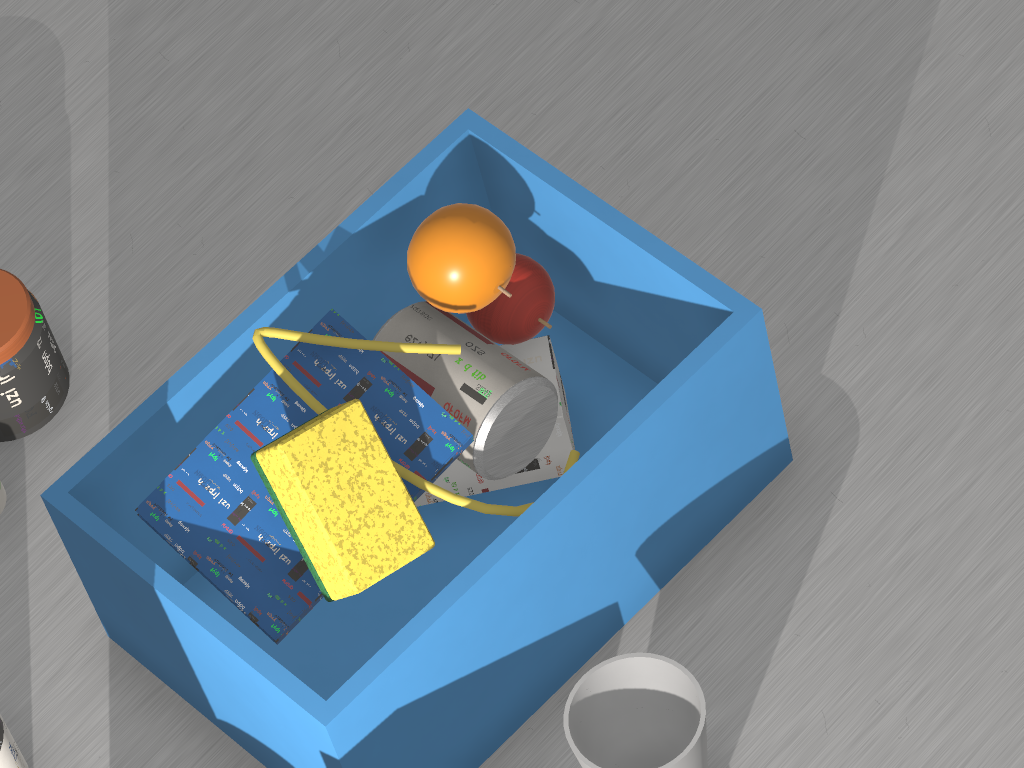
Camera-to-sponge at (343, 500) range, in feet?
8.1ft.
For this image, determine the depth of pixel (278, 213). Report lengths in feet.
9.4ft.
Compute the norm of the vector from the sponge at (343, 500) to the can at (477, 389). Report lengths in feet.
0.4ft.
